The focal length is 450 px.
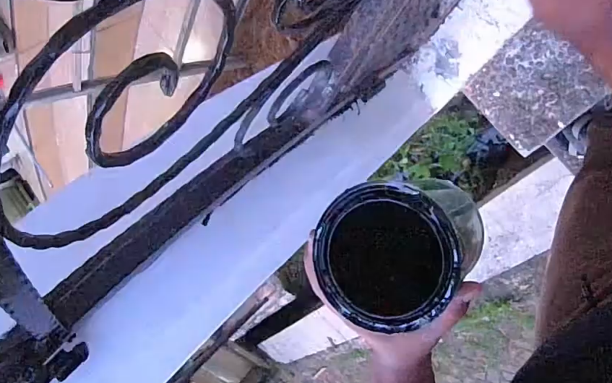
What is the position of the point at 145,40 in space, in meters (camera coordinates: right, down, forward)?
(-0.642, -0.562, 1.580)

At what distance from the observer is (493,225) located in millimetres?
1948

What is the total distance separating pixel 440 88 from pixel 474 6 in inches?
8.76

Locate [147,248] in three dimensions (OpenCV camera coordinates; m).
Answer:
(-0.200, 0.071, 0.531)

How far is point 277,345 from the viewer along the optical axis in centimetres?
453.9

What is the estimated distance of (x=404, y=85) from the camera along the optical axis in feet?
3.245

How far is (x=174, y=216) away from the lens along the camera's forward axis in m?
0.543

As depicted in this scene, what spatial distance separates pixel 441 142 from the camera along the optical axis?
7.092ft

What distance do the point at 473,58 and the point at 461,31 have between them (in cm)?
6.6

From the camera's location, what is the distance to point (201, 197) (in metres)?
0.580

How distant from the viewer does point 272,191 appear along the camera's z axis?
77.1 cm

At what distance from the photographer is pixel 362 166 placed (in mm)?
921

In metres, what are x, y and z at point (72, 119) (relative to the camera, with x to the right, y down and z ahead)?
(-1.327, -0.371, 2.230)

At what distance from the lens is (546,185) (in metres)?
1.699
